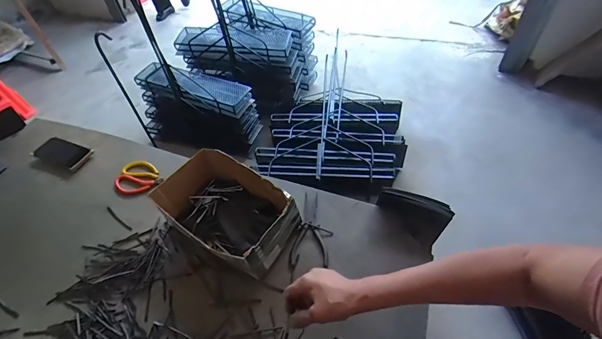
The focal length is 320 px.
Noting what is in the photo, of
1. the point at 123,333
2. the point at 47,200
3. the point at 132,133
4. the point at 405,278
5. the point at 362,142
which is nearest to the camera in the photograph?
the point at 405,278

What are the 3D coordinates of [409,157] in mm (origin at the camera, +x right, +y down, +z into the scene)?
(529, -60, 1538)

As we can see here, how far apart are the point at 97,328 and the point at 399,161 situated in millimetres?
1241

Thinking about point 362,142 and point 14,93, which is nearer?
point 362,142

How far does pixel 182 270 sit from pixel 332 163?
0.829 metres

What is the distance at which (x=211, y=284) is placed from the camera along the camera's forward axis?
657 millimetres

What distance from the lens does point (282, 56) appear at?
1.653 meters

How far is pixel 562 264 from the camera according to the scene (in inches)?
12.84

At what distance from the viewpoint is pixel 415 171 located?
1578mm

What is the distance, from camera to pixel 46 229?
778 millimetres

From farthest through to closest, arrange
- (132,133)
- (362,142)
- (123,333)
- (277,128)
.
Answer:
(132,133) > (277,128) > (362,142) > (123,333)

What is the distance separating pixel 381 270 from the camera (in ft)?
2.171

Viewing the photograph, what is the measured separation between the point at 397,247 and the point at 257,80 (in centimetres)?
132.9

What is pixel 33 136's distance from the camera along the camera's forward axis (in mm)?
968

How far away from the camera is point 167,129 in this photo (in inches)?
70.35

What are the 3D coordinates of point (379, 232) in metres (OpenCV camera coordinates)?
(0.175, 0.141, 0.706)

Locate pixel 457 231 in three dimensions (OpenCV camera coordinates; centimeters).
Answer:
(84.2, 33.1, 169.4)

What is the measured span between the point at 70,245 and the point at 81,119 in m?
1.761

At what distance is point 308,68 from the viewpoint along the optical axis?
2002 mm

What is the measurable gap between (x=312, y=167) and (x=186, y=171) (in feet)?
2.259

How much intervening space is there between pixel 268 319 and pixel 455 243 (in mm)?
1446

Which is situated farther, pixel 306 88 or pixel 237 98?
pixel 306 88
